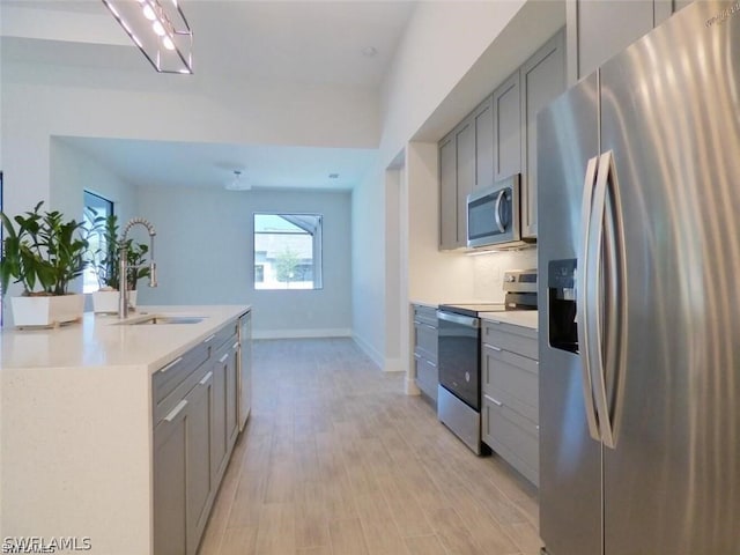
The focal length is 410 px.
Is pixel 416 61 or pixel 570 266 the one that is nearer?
pixel 570 266

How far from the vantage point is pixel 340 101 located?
5.16m

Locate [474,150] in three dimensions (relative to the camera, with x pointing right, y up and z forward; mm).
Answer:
(837, 1012, 3244)

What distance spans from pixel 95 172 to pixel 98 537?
5846 mm

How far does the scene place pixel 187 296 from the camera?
7387 millimetres

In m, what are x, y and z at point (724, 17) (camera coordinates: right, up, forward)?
(0.77, 0.56, 0.88)

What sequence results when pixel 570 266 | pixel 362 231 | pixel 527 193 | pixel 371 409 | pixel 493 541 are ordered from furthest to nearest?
pixel 362 231 → pixel 371 409 → pixel 527 193 → pixel 493 541 → pixel 570 266

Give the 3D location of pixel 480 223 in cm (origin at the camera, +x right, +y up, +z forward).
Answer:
(83, 40, 304)

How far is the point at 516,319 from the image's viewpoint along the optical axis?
7.10ft

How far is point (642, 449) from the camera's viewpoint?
3.56 feet

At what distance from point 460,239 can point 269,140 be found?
2836mm

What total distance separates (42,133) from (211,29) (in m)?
2.32

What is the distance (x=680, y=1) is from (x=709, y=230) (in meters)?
0.66

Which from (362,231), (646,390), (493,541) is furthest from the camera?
(362,231)

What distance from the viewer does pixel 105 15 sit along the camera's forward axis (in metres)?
3.86

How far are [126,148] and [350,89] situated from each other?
2.89 m

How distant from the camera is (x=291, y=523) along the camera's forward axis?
1.90m

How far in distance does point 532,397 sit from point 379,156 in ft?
13.0

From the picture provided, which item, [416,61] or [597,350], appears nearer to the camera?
[597,350]

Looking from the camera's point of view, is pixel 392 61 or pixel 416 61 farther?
pixel 392 61

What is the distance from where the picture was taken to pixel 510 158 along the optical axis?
8.93ft

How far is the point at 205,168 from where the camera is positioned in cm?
600

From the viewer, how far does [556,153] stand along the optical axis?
4.80 ft
